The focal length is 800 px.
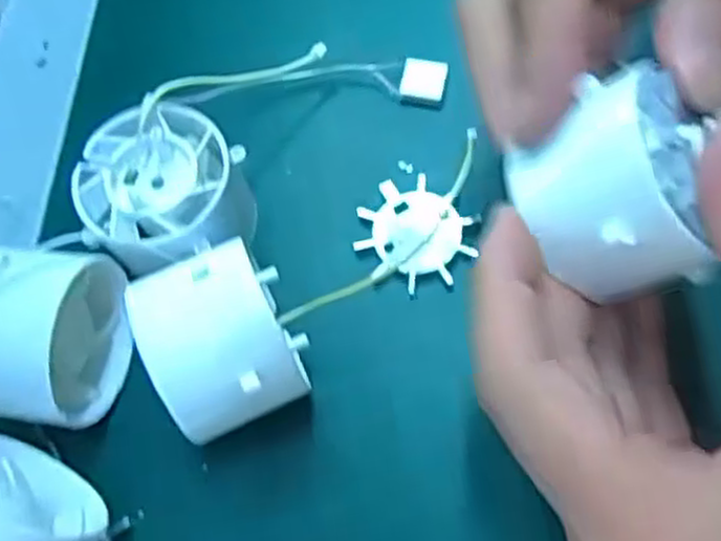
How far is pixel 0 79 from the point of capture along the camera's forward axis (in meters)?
0.312

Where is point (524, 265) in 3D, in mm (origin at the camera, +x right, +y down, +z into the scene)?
(38, -1, 182)

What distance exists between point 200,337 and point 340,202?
79 mm

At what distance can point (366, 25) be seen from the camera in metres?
0.361

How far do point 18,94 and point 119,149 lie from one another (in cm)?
8.2

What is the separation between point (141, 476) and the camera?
24.4 cm

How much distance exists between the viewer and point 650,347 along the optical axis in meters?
0.210

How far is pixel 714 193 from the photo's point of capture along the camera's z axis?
0.546 ft

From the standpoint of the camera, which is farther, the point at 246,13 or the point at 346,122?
the point at 246,13

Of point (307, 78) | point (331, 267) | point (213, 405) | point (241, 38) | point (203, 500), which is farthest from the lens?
point (241, 38)

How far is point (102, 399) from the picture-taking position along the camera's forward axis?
250 mm

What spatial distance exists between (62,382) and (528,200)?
0.151m

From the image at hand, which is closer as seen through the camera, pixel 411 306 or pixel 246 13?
pixel 411 306

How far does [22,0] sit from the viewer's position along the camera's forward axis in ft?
1.080

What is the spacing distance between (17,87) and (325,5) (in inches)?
5.40

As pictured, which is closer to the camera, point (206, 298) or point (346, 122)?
point (206, 298)

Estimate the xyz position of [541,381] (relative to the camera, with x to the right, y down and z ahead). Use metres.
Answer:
(0.037, 0.023, 0.164)

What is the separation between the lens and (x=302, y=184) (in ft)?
0.924

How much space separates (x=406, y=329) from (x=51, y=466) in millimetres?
113

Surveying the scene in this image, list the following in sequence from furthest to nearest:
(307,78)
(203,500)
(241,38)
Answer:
(241,38) > (307,78) > (203,500)

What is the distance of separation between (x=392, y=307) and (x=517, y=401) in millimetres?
99

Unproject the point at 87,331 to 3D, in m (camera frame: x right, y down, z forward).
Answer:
(-0.087, 0.019, 0.255)

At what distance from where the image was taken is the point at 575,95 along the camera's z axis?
18.9cm
